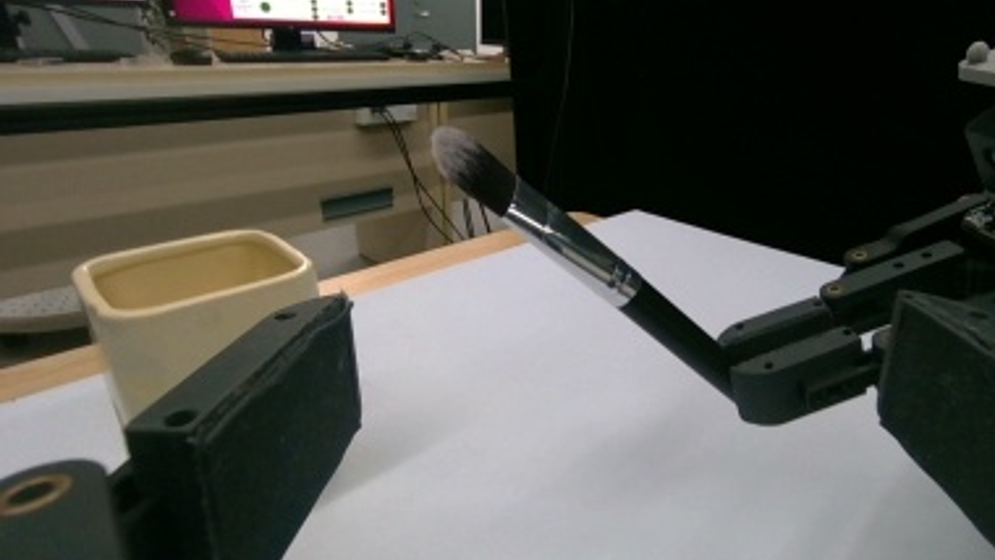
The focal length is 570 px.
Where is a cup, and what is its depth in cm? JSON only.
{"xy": [168, 320], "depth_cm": 21.0}
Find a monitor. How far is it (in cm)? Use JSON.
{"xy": [291, 1], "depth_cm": 160.4}
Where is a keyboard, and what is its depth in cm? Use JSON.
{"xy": [32, 53], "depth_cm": 119.4}
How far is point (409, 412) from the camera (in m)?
0.333
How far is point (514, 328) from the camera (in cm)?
43.1
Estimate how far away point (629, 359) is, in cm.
39.1
